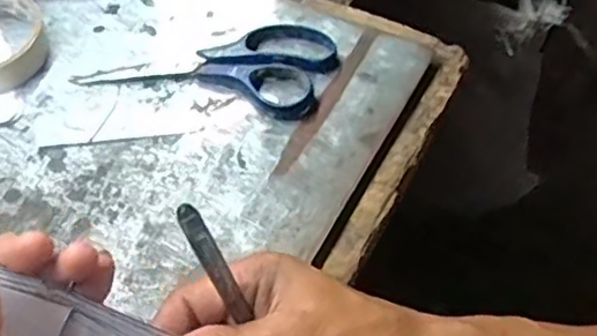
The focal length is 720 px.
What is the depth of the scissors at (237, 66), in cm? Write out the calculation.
Edges: (75, 78), (305, 118)
Actual size parallel to the image plane ≈ 16.1 cm
Size in pixels = √((305 − 75)² + (118 − 78)²) = 233 px
Distance from the camera = focal length × actual size ÷ size in pixels = 720 × 16.1 ÷ 233 = 49.8 cm
